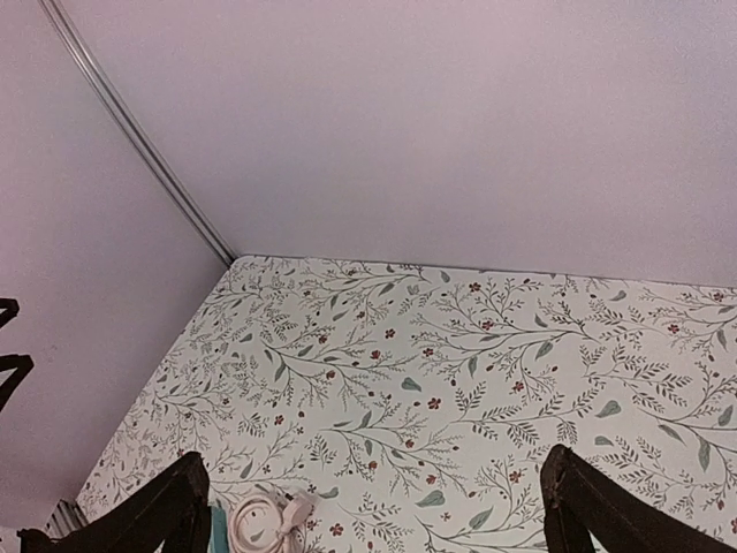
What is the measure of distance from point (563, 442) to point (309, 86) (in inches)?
21.08

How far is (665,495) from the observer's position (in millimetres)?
278

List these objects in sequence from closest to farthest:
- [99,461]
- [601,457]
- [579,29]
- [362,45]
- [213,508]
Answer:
[579,29] < [601,457] < [362,45] < [213,508] < [99,461]

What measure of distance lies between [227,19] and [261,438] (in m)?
0.601

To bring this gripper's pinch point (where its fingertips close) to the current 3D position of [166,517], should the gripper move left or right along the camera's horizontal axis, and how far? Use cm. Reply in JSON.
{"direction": "left", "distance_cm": 4.7}

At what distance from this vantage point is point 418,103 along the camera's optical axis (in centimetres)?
43.2

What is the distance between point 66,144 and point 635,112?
92.4 centimetres

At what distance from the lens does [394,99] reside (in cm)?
44.2

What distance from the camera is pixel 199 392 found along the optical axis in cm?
65.8

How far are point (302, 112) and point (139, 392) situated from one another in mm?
701

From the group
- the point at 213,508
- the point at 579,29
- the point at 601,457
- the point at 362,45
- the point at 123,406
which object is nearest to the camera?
the point at 579,29

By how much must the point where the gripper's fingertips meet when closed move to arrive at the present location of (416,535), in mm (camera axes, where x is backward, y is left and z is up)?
(-272, -50, -234)

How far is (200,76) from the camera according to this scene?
0.535 metres

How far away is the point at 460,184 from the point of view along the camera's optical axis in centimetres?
49.9

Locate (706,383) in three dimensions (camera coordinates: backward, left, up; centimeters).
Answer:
(-33.0, -39.3, -12.7)

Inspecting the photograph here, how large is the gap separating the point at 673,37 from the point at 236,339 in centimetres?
79.5

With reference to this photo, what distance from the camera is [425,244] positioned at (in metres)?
0.621

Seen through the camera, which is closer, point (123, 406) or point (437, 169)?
point (437, 169)

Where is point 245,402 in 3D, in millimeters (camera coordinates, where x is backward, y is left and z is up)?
(-598, 203, -209)

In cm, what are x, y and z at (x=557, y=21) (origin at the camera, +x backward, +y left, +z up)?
(-28.7, -17.6, 23.7)

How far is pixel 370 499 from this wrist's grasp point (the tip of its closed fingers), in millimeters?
388

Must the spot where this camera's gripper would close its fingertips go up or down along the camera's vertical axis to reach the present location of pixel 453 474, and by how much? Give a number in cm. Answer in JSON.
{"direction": "down", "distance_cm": 17.5}

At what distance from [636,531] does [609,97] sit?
0.399 m

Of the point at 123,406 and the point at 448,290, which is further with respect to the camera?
the point at 123,406

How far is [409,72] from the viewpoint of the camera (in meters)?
0.404

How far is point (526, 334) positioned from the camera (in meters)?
0.490

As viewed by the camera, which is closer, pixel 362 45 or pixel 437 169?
pixel 362 45
